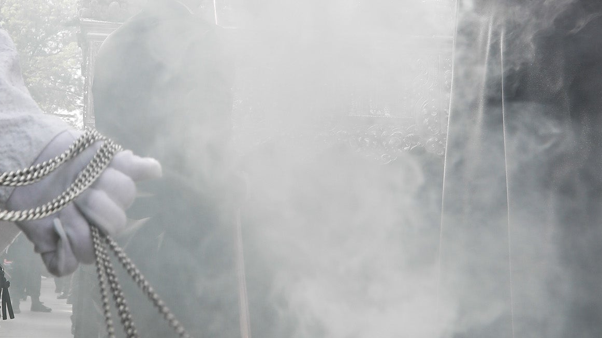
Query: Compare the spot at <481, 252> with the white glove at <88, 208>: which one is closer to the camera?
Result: the white glove at <88, 208>
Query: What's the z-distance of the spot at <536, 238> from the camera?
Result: 0.925m
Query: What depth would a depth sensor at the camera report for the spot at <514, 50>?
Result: 0.949m
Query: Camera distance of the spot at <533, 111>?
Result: 0.933m
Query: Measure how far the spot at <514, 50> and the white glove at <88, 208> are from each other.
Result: 0.512m
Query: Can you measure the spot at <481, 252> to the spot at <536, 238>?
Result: 0.060m
